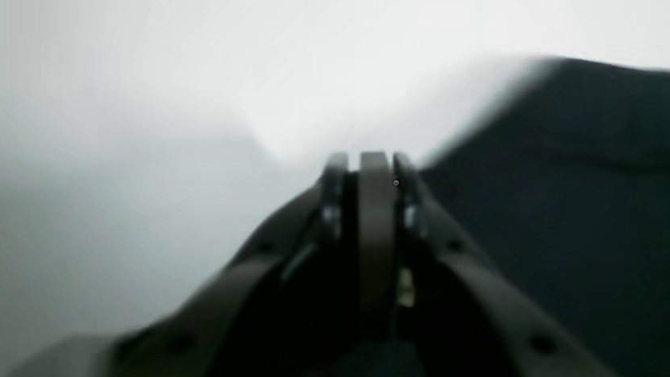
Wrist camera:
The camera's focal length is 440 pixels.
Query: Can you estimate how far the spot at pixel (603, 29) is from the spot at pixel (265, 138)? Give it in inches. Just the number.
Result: 5.7
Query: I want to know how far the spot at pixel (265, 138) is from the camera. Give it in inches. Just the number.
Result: 6.5
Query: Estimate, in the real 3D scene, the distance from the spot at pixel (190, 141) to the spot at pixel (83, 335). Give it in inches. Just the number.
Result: 3.0
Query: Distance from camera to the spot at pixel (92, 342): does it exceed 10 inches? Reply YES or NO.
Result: NO
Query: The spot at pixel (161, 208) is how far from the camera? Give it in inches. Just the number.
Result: 6.4
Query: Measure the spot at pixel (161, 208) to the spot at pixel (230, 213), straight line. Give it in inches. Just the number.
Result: 1.0
